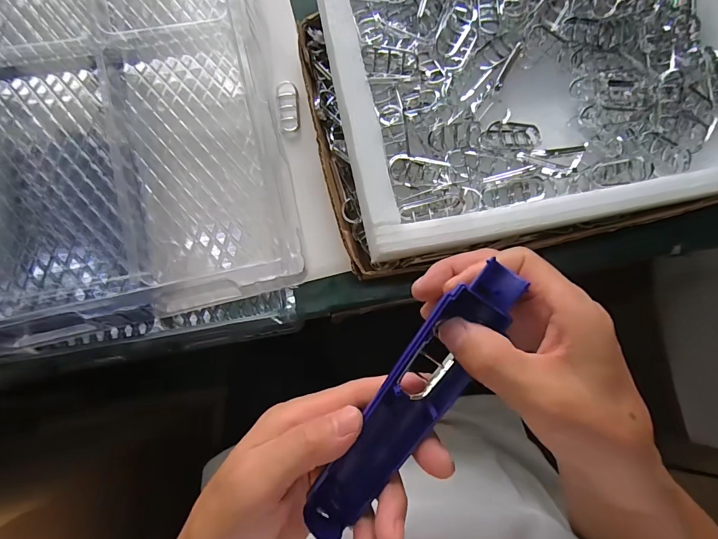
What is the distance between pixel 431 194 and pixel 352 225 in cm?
8.0

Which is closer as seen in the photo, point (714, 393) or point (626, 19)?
point (626, 19)

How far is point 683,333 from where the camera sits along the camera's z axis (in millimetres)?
683

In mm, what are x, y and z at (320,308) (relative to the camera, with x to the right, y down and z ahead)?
(-35, 35, 348)

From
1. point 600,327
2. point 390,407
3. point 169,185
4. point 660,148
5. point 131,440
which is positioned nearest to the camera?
point 600,327

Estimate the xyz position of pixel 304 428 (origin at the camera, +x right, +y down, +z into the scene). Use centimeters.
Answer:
(-2.9, 8.4, 20.1)

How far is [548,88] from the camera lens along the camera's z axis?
1.088ft

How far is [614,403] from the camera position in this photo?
182 mm

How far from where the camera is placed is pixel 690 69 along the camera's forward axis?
329mm

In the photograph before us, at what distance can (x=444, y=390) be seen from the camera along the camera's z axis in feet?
0.698

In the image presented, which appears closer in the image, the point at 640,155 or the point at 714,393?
the point at 640,155

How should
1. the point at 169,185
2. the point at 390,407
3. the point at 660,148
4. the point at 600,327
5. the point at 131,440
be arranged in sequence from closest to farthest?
the point at 600,327 → the point at 390,407 → the point at 169,185 → the point at 660,148 → the point at 131,440

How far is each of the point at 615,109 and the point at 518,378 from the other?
0.272 m

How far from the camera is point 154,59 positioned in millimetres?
309

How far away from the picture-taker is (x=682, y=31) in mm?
323

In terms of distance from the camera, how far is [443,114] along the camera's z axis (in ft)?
1.023

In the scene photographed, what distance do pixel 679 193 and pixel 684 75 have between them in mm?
104

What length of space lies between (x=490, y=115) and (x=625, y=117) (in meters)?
0.115

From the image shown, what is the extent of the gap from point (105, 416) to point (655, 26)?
814 mm

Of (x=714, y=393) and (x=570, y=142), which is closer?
(x=570, y=142)

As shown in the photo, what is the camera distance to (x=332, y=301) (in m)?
0.350

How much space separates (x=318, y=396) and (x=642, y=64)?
38.0 centimetres

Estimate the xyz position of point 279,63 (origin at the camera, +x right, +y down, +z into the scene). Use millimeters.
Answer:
(-78, -202, 377)
